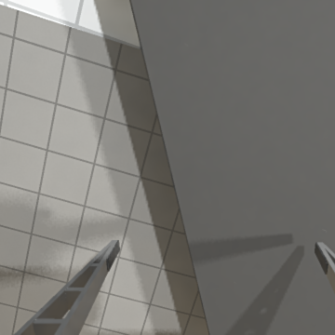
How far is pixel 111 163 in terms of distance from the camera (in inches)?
7.90

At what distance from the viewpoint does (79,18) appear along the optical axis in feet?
0.60

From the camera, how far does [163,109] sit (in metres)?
0.15

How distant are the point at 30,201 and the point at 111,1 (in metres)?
0.13

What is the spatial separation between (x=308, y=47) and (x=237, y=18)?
0.107 feet

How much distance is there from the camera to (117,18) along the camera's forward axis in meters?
0.18

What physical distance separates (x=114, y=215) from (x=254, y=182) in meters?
0.10

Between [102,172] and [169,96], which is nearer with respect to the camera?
[169,96]

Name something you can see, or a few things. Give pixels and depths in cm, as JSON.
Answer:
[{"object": "box", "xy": [291, 153], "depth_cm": 14.6}]

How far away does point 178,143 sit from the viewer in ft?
0.50

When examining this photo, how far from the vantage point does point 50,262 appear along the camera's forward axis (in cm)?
22.3

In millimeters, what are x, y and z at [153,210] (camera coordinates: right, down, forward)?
(-8, 27, 205)

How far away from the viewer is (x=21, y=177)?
210 mm

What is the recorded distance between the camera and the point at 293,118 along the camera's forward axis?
142mm

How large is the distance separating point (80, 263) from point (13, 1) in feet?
0.51

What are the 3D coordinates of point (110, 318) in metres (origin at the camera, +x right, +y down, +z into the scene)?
(-0.038, 0.103, 0.229)
